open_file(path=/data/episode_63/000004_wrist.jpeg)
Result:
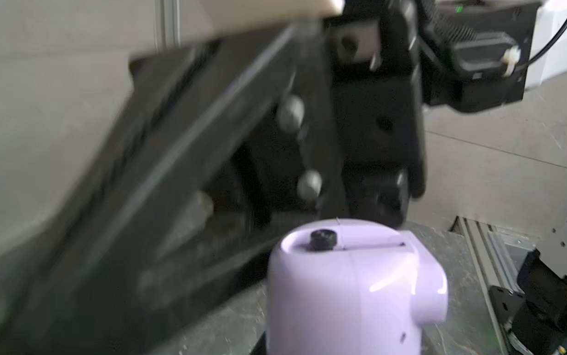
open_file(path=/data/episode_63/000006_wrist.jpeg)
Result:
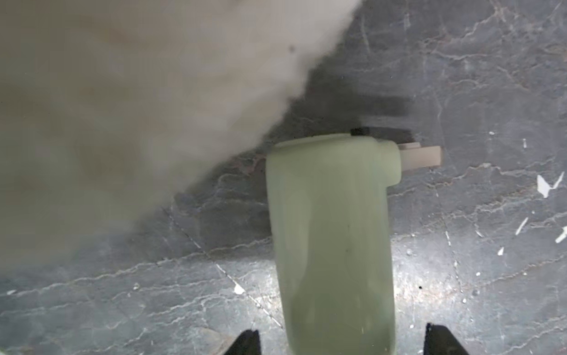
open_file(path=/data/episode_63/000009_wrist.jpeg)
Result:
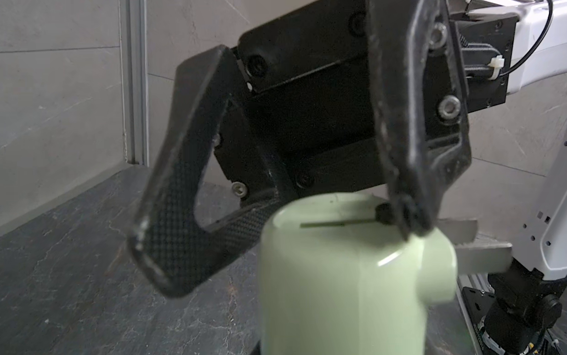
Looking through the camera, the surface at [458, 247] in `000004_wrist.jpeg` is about 59.0 cm away.
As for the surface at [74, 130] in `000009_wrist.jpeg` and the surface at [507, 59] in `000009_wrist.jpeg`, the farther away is the surface at [74, 130] in `000009_wrist.jpeg`.
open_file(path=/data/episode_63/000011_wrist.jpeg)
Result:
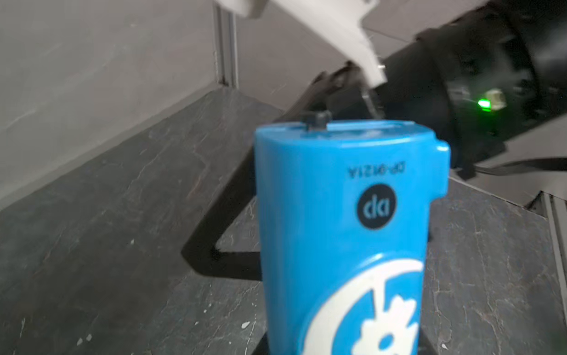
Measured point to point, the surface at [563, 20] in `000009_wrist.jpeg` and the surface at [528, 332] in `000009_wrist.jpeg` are 37.7 cm apart.
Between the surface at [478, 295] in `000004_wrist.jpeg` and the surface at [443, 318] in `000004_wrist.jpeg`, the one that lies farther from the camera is the surface at [478, 295] in `000004_wrist.jpeg`.
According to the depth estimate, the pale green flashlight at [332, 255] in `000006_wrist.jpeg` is 8.3 cm from the camera.
